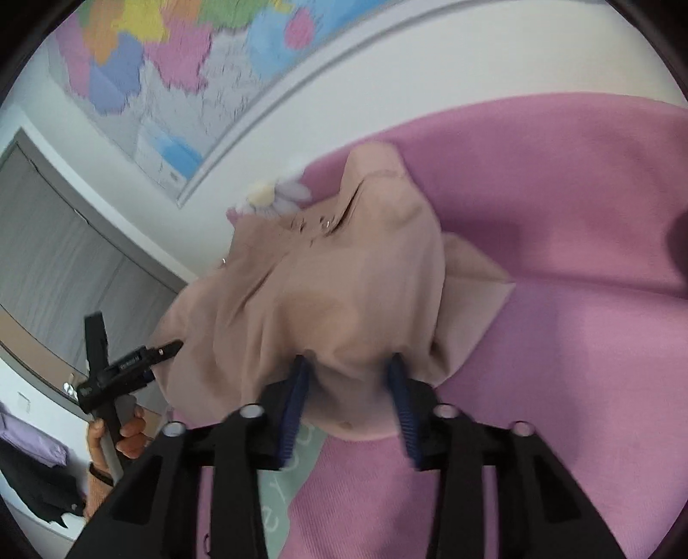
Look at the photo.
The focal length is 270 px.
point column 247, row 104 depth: 20.1 centimeters.
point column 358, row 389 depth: 11.2 centimeters.
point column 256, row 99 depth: 19.3 centimeters.
